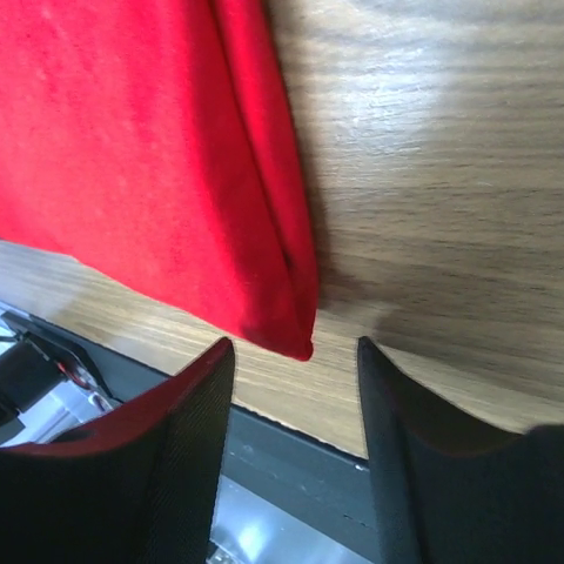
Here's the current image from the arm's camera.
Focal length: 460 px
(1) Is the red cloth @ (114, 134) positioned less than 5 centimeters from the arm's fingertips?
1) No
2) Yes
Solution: 1
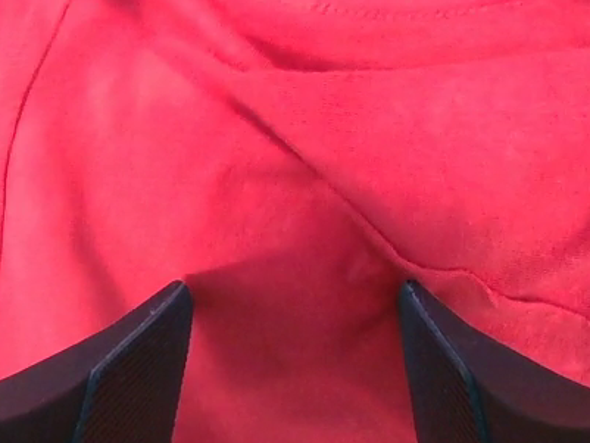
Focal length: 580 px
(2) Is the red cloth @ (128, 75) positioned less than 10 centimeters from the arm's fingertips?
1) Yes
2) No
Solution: 1
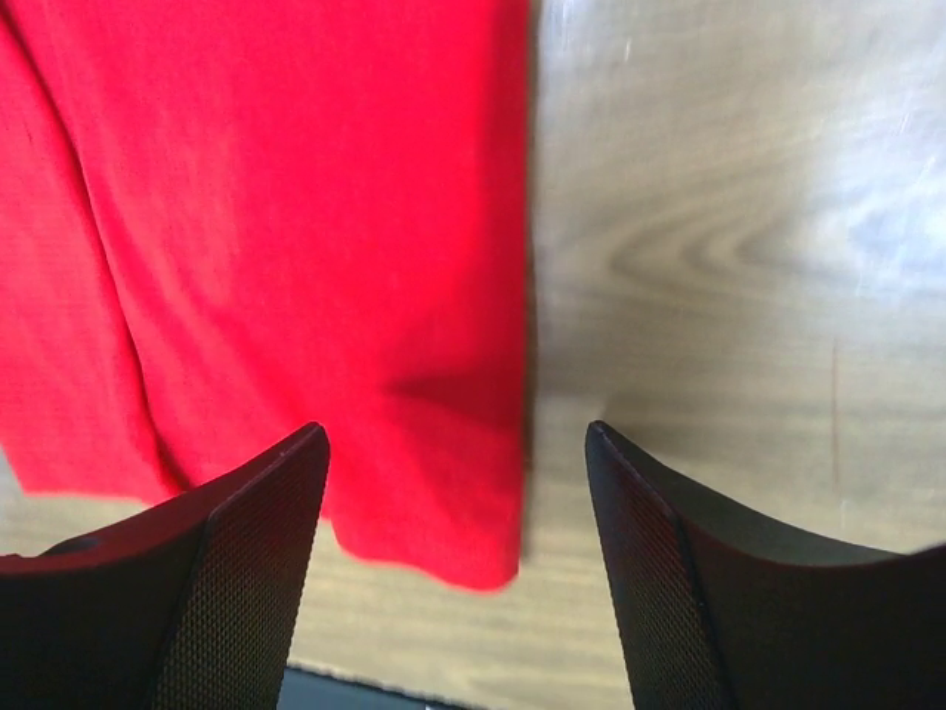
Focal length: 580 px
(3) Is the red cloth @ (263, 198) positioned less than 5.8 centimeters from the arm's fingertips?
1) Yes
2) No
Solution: 2
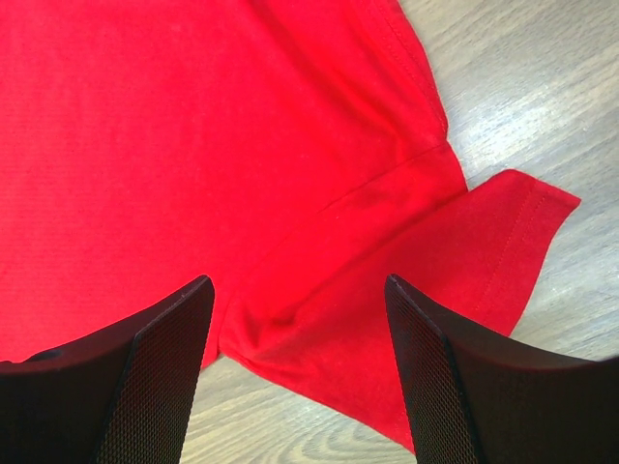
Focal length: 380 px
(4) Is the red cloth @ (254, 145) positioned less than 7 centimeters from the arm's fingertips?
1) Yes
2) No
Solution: 2
